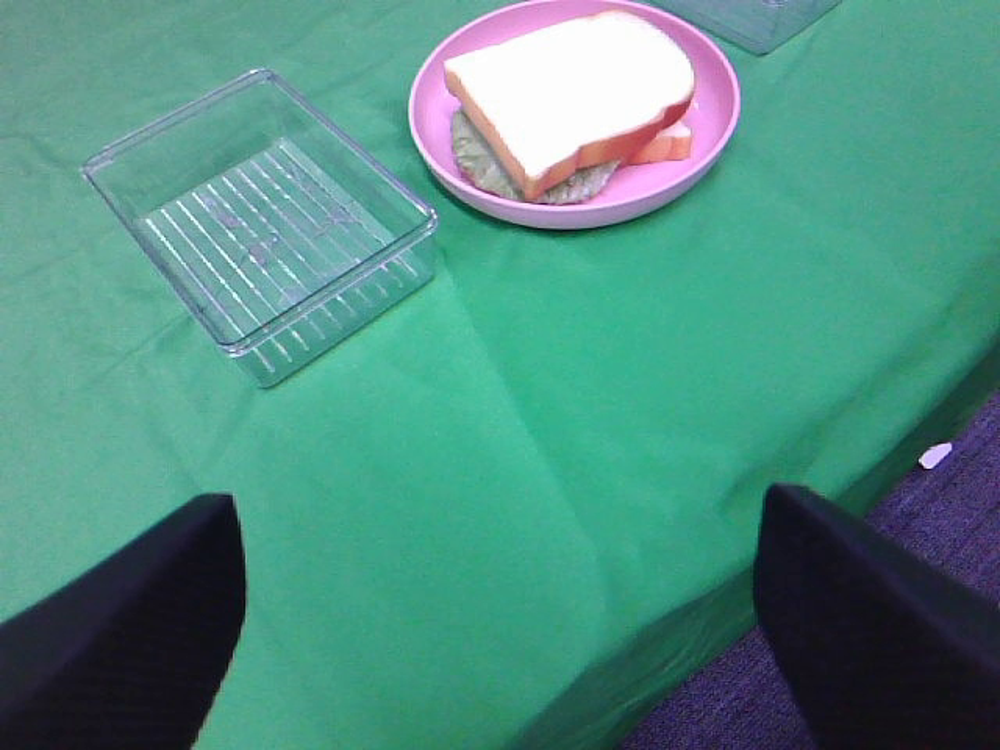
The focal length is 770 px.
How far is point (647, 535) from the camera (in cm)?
35.7
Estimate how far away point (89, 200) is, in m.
0.51
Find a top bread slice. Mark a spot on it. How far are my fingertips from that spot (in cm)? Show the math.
Where the fingertips would meet: pixel (496, 543), depth ≈ 12.1 cm
Top bread slice: pixel (564, 97), depth ≈ 47.8 cm
Ahead = object depth − fingertip depth = 47.8 − 12.1 = 35.7 cm
Right of the fingertips ≈ 4.2 cm
Down from the fingertips ≈ -18.2 cm
Total distance = √(ahead² + right² + down²) = √(35.7² + 4.2² + (-18.2)²) = 40.3 cm
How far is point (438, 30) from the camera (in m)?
0.59
